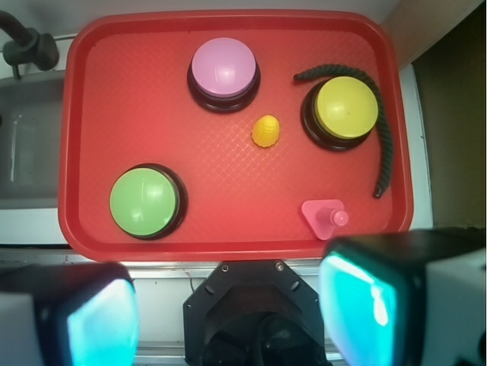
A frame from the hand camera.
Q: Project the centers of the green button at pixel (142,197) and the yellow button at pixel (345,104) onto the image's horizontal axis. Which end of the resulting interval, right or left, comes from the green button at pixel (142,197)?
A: left
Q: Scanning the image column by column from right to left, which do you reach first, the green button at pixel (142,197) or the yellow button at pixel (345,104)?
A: the yellow button
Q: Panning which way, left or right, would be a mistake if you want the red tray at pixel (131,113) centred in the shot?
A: right
